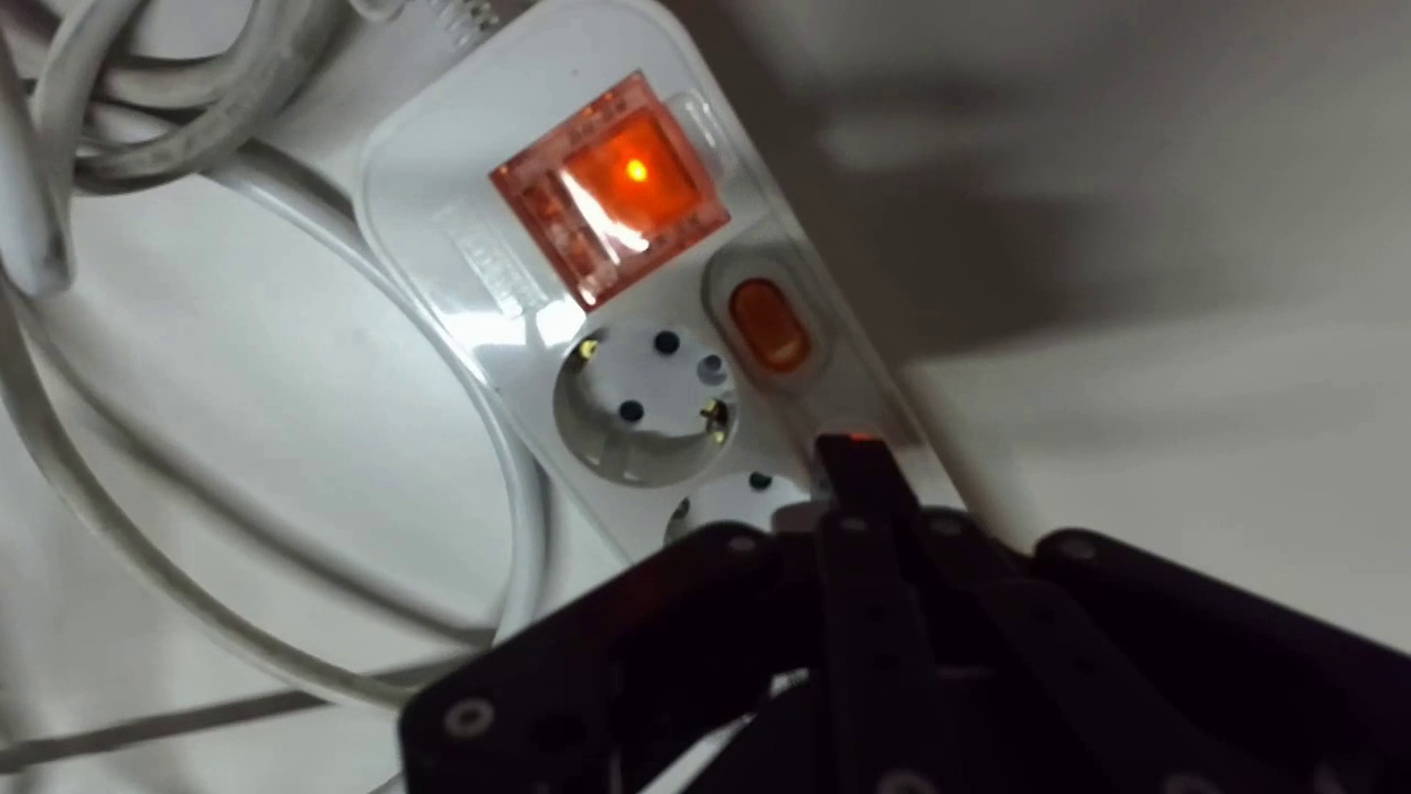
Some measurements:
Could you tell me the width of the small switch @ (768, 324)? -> Around 1.2 centimeters across.
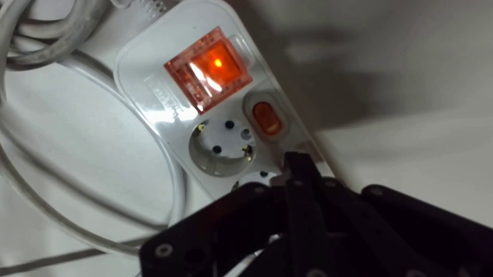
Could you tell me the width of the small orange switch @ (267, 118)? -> Around 1.2 centimeters across.
